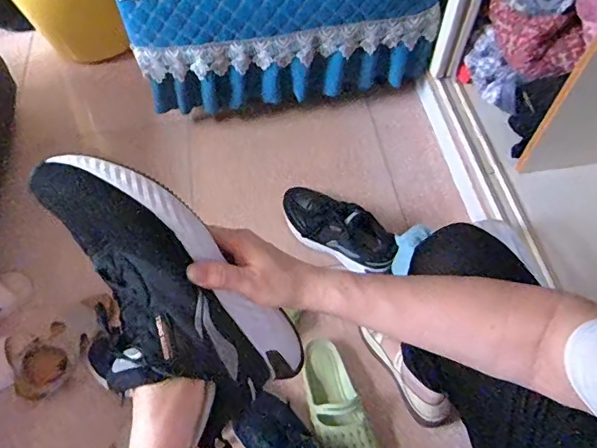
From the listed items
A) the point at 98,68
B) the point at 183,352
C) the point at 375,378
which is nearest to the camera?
the point at 183,352

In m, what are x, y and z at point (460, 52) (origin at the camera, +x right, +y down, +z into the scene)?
(0.392, -0.418, 1.168)

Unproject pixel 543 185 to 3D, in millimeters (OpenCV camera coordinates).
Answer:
(551, -87, 1094)

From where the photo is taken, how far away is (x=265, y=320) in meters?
0.438

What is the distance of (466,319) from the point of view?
0.411 metres

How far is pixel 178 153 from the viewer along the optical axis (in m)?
1.242

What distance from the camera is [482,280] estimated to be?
43.5 cm

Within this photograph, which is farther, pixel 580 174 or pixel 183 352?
pixel 580 174

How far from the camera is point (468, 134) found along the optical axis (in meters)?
1.145

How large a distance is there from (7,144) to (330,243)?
0.829 meters

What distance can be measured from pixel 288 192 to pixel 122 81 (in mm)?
723

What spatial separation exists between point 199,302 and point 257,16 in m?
0.822

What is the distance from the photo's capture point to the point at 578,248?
1010mm

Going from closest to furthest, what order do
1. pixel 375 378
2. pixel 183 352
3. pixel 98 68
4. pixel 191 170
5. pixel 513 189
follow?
pixel 183 352, pixel 375 378, pixel 513 189, pixel 191 170, pixel 98 68

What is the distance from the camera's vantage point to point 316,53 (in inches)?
43.95

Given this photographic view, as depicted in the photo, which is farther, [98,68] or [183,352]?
[98,68]

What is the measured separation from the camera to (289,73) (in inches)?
45.31

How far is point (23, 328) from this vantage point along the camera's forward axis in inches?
37.80

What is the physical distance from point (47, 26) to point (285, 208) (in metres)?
0.876

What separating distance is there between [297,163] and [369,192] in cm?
19.4

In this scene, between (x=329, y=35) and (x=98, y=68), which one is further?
(x=98, y=68)

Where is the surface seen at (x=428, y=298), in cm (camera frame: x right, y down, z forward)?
(11.5, 6.6, 42.5)

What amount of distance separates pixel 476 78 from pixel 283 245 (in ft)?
2.053
